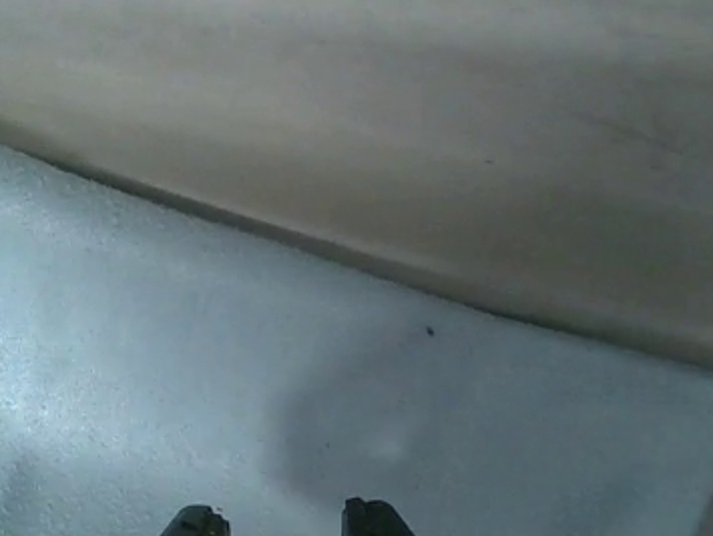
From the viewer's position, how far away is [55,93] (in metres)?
0.089

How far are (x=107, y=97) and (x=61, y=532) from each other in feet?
0.208

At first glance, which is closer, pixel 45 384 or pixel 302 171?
pixel 302 171

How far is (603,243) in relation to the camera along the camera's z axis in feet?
0.282

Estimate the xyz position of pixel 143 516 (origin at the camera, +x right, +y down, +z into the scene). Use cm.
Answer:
(-3.0, 3.5, 10.8)

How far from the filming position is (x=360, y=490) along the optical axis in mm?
104

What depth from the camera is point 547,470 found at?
0.102 metres

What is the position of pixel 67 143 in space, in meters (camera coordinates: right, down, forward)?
(-0.038, -0.016, 0.101)

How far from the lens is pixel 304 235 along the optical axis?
0.106 m

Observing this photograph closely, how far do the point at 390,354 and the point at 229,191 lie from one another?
30 millimetres

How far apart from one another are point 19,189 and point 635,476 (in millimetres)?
91

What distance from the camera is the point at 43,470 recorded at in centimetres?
11.0

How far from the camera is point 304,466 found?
10.5cm

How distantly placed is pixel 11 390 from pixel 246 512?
0.039 metres

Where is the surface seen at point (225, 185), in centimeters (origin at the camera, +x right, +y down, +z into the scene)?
(-1.7, -1.0, 9.9)

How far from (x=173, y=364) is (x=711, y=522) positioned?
0.235 ft

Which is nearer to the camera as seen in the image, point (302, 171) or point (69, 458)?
point (302, 171)

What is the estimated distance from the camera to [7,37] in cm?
8.1

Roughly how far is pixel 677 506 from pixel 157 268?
7.4 centimetres

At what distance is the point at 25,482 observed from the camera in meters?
0.110
